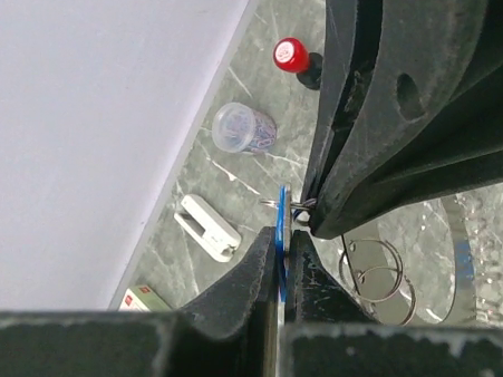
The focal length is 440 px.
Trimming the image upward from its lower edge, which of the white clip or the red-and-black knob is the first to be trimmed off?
the white clip
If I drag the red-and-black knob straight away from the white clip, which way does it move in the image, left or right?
right
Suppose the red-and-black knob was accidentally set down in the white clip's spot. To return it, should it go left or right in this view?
right
